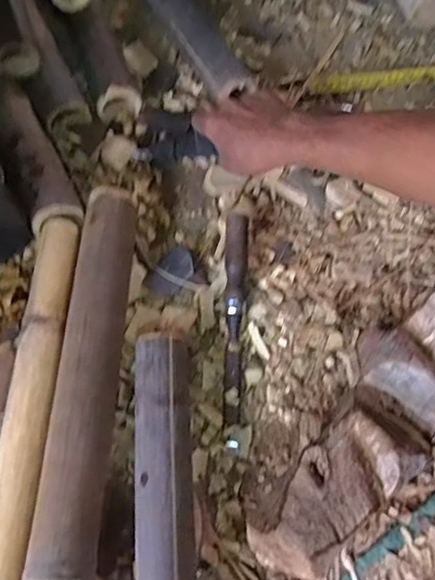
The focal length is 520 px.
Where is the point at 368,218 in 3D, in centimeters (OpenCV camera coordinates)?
(17.3, -8.2, 58.3)

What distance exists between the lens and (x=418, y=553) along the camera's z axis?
46.2cm

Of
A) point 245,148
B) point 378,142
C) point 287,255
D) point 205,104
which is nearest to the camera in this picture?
point 378,142

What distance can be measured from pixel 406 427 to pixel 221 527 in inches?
7.46

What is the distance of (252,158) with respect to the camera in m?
0.523

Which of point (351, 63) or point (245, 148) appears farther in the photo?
point (351, 63)

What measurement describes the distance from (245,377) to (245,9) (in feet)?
1.761

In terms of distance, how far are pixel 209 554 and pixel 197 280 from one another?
0.849 feet

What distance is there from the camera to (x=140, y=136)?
0.644m

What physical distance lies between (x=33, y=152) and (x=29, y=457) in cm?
31.6

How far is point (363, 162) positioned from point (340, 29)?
1.280 ft

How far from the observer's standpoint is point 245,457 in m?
0.506

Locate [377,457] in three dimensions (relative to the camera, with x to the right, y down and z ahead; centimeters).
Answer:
(13.8, 14.3, 44.6)

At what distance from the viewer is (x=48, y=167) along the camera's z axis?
58.5 centimetres

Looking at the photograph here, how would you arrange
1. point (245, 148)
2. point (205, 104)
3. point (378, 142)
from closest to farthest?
point (378, 142) → point (245, 148) → point (205, 104)

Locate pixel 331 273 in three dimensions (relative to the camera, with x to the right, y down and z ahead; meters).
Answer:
(0.125, -0.018, 0.562)

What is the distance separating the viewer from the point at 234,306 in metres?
0.535

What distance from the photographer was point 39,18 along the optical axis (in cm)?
67.5

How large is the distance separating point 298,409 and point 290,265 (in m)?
0.151

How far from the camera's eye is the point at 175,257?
0.570 meters

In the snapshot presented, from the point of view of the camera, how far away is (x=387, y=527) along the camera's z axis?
47.4 cm

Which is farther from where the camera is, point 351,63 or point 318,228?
point 351,63

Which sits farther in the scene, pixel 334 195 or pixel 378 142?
pixel 334 195
